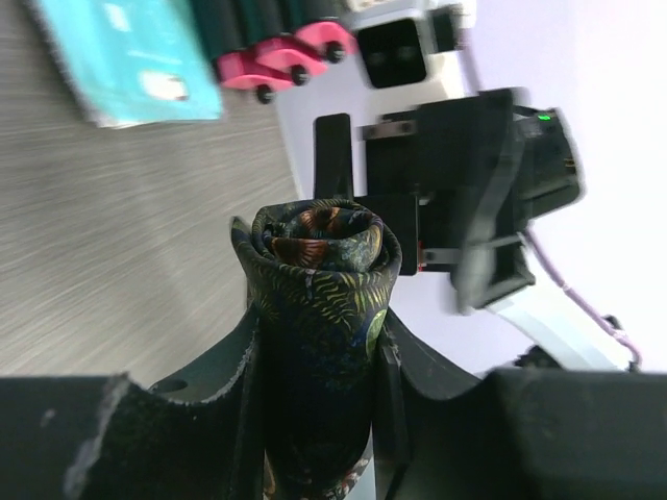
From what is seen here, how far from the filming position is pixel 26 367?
27.4 centimetres

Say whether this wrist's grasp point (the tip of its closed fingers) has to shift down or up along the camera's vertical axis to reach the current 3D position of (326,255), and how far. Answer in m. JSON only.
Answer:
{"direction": "up", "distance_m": 0.017}

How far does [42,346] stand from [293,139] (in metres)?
0.575

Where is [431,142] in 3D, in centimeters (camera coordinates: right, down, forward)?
(5.5, -6.2, 23.2)

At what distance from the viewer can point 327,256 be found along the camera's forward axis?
0.103 metres

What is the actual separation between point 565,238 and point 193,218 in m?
0.628

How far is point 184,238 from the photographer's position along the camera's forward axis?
446 mm

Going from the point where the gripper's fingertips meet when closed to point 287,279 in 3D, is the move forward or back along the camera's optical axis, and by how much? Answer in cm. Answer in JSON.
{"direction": "back", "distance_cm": 5.2}

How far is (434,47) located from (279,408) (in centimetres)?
21.5

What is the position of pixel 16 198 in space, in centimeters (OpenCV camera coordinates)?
(-22.4, -3.8, 28.5)

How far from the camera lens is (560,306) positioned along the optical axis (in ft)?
1.229

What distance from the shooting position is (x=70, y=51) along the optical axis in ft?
1.030

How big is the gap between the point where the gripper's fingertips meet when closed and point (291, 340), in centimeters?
4.8

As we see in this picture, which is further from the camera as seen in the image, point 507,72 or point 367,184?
point 507,72

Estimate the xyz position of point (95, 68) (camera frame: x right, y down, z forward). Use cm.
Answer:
(-19.8, -15.2, 33.5)

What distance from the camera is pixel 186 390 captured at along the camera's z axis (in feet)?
0.223

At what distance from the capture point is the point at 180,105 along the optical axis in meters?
0.452

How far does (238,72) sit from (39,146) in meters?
0.283

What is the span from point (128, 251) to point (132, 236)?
1.6 cm

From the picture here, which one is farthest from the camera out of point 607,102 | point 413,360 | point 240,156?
point 607,102

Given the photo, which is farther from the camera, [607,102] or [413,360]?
[607,102]

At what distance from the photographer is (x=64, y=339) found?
30.2 cm

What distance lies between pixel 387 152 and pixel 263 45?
33.9 centimetres

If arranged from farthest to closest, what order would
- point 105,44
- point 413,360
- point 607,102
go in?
1. point 607,102
2. point 105,44
3. point 413,360

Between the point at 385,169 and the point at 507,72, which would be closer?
the point at 385,169

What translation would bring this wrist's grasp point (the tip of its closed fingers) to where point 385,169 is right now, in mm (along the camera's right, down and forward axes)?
(34, -69, 102)

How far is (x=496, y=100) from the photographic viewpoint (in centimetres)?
20.6
